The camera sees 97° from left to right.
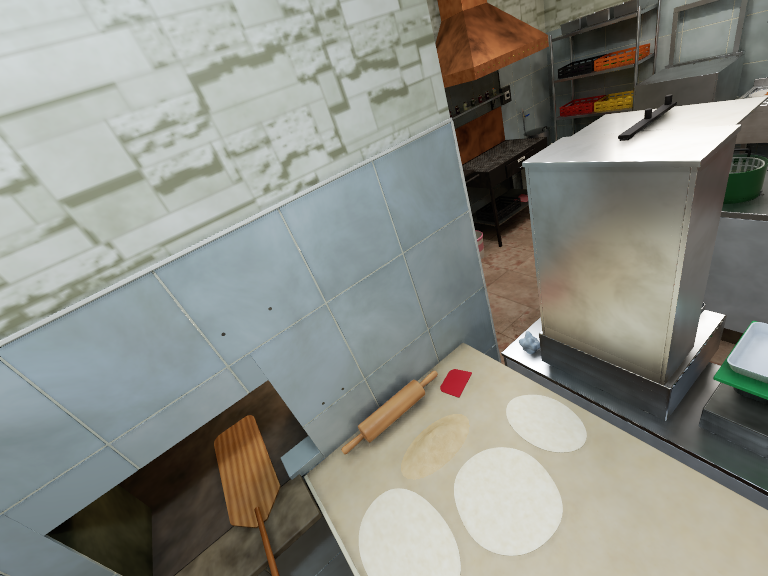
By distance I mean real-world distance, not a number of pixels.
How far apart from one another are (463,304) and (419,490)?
782 millimetres

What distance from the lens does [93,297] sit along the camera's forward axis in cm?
81.0

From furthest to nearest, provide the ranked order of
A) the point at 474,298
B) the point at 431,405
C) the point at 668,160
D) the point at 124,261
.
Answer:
the point at 474,298, the point at 431,405, the point at 124,261, the point at 668,160

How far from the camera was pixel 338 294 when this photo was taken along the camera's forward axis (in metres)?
1.192

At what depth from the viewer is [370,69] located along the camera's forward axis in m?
1.033

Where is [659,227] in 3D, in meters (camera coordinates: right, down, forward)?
(0.682, -0.150, 0.845)

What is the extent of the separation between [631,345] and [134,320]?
1.453m

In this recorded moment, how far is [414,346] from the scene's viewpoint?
1.474 meters

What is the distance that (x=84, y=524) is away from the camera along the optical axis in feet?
3.413

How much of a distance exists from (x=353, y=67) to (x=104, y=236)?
798 mm

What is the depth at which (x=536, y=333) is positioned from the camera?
1651 millimetres

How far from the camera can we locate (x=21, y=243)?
0.723 m

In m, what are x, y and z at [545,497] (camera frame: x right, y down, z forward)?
(0.478, 0.620, 1.011)

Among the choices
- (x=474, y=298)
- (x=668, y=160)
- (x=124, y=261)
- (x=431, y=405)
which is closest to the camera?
(x=668, y=160)

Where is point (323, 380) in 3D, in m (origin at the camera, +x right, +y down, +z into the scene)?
(-0.223, 0.340, 1.257)

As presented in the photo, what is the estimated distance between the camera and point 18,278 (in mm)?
736

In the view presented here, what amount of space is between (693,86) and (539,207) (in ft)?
10.810

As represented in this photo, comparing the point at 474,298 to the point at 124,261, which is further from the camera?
the point at 474,298

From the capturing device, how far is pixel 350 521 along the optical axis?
1134 millimetres

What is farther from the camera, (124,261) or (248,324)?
(248,324)

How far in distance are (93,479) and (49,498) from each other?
0.091 metres

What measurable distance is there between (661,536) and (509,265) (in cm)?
297.0

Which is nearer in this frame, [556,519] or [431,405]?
[556,519]
